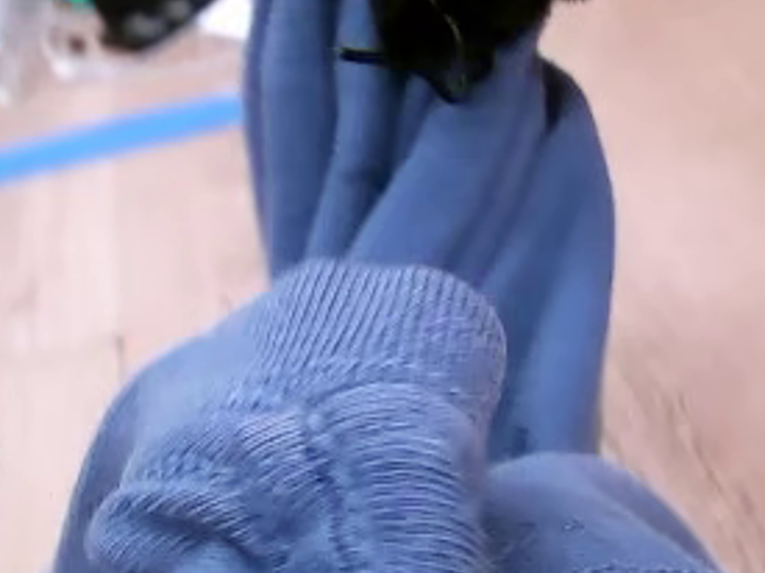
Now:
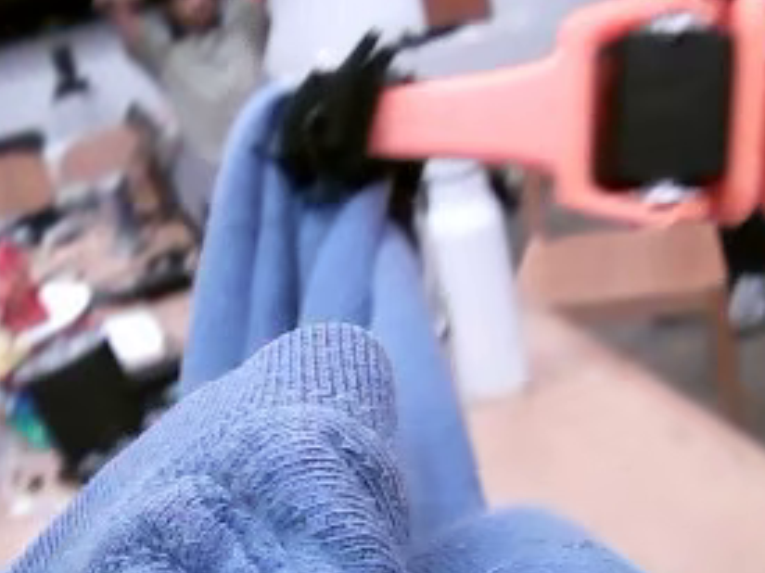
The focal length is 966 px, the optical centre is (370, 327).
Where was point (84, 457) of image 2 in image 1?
[129, 17]
